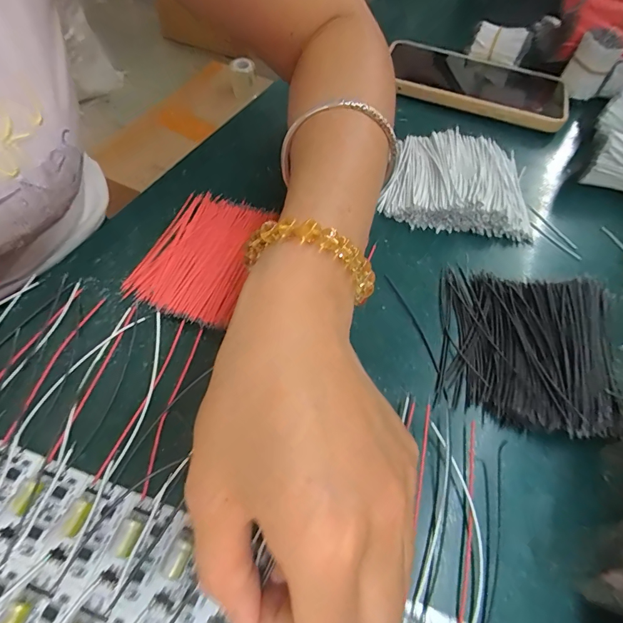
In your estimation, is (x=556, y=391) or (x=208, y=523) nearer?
(x=208, y=523)

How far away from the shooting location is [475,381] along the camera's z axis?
0.670ft

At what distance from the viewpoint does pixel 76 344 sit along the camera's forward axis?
0.206 meters

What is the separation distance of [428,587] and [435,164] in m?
0.257

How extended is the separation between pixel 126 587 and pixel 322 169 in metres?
0.202

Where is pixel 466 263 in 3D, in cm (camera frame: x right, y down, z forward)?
(9.7, -3.0, 24.8)

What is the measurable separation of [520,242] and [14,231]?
308 millimetres

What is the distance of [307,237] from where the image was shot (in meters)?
0.149

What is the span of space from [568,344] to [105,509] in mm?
229

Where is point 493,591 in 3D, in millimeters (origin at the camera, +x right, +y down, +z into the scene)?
(73, 112, 159)

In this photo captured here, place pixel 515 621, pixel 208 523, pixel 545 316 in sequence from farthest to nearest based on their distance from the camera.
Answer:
pixel 545 316 → pixel 515 621 → pixel 208 523

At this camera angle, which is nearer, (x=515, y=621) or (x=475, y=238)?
(x=515, y=621)

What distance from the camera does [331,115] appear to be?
193mm

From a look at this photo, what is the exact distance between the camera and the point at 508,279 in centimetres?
23.5

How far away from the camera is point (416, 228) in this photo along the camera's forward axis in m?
0.270

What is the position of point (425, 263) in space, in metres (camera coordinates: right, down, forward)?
(0.073, -0.030, 0.253)

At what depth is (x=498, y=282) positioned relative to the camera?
23.6 cm

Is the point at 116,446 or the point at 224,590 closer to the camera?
the point at 224,590

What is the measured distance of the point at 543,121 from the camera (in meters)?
0.298

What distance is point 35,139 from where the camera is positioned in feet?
0.647

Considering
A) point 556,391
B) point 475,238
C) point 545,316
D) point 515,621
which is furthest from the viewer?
point 475,238

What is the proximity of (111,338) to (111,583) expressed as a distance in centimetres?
11.0

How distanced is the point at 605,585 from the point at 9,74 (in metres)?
0.322
